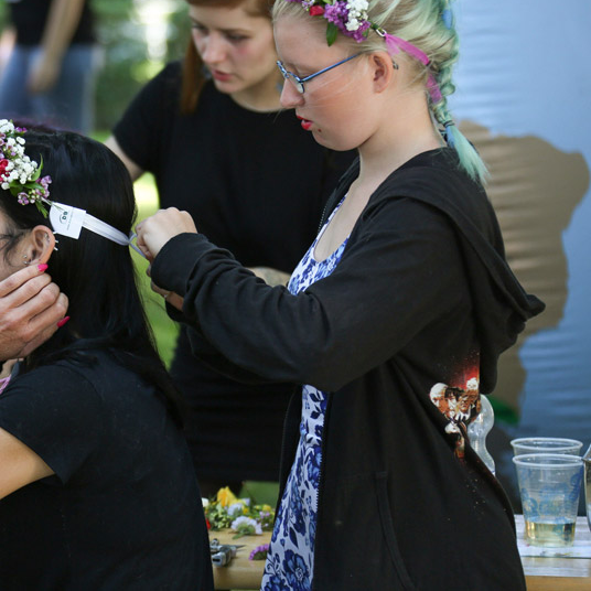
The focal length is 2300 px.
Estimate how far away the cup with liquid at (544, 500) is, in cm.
477.7
